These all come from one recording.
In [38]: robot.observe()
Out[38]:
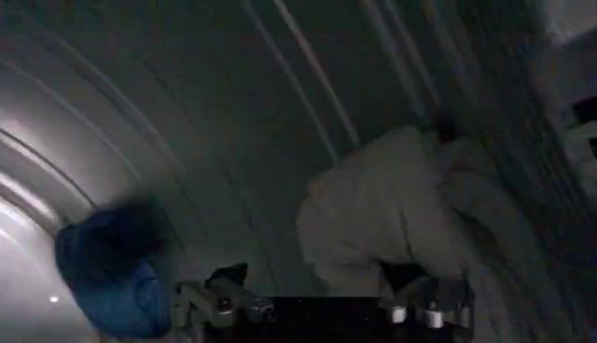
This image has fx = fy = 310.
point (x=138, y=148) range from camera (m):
0.237
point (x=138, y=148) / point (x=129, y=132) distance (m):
0.014
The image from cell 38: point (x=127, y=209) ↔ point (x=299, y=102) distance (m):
0.167
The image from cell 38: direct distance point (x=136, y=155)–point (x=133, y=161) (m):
0.006
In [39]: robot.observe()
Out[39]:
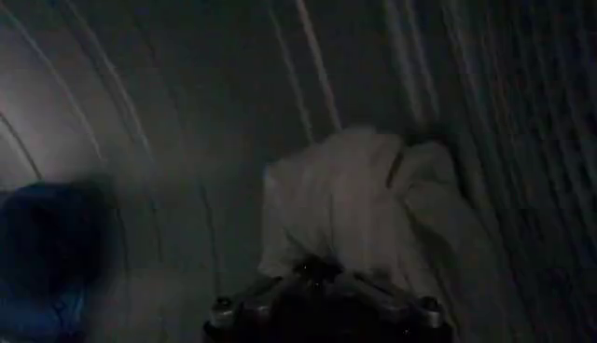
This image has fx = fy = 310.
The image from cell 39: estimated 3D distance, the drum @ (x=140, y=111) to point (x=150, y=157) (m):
0.036
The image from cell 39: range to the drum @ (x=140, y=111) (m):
0.239
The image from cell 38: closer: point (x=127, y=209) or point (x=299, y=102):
point (x=299, y=102)
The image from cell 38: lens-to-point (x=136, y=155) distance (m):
0.238
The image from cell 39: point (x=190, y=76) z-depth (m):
0.228
